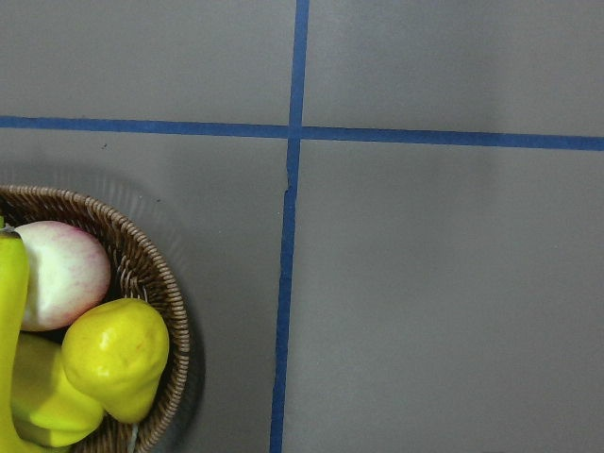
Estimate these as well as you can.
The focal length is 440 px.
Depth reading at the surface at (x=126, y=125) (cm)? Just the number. 36.1
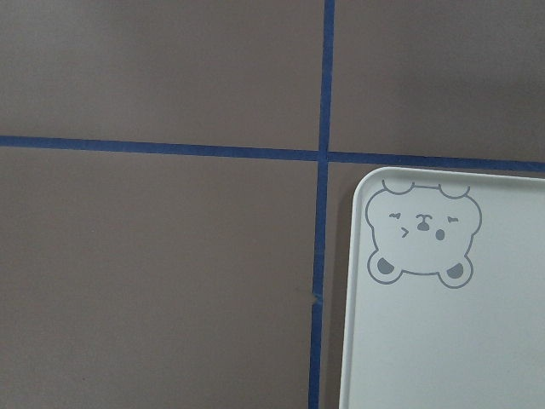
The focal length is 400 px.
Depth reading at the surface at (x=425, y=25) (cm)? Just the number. 38.3
